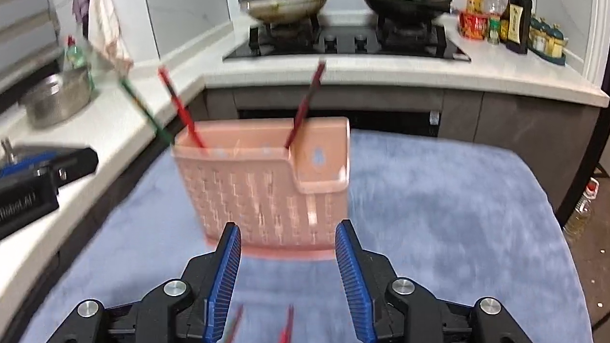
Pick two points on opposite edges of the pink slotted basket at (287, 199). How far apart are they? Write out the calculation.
Physical span: about 16.1 cm
Opposite edges: (260, 119), (263, 254)
Span in the image = sqrt((263 - 260)^2 + (254 - 119)^2) = 135 px
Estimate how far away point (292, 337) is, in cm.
25.8
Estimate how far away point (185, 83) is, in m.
0.772
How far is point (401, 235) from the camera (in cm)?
34.1
